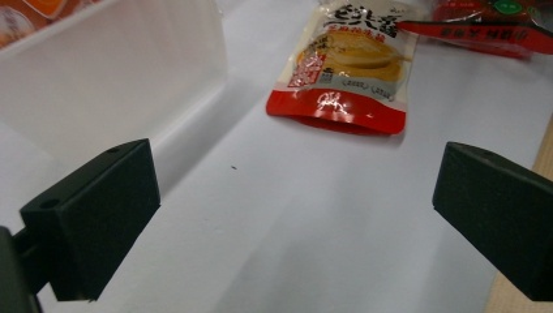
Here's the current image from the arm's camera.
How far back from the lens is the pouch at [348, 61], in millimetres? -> approx. 197 mm
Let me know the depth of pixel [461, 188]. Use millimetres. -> approx. 81 mm
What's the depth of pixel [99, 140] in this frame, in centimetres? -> approx. 16.0 cm
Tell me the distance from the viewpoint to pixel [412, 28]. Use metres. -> approx. 0.220 m
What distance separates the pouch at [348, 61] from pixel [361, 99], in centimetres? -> approx. 3.5 cm
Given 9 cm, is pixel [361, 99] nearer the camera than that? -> no
